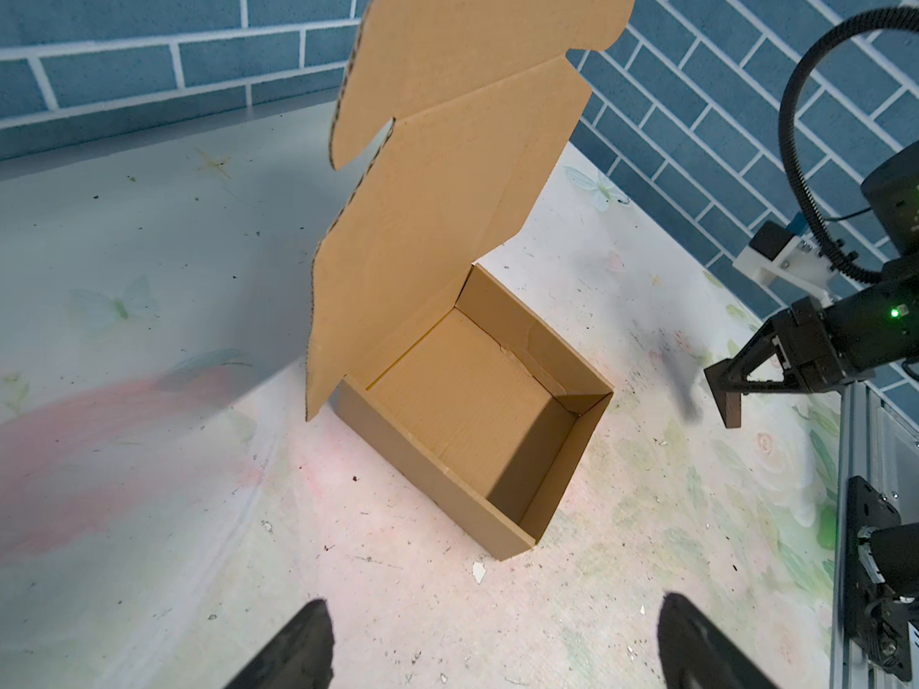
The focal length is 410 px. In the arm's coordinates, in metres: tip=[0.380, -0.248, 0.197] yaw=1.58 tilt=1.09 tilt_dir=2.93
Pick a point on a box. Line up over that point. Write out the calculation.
Box: at (470, 394)
Spot straight below the gripper: (370, 633)
Error right in the image ≈ 0.054 m
Error up in the image ≈ 0.158 m
Image right, in the arm's axes = (cos(yaw), sin(yaw)) = (cos(1.58), sin(1.58)) = (-0.009, 1.000)
Image up, in the arm's axes = (-sin(yaw), cos(yaw)) = (-1.000, -0.009)
Move = error right * image right + error up * image up = 0.054 * (-0.009, 1.000) + 0.158 * (-1.000, -0.009) = (-0.158, 0.053) m
New position = tip + move = (0.380, -0.248) + (-0.158, 0.053) = (0.222, -0.195) m
Length of the move = sqrt((-0.158)^2 + 0.053^2) = 0.167 m
Lined up before moving (within 0.02 m)? 0.167 >= 0.02, so no
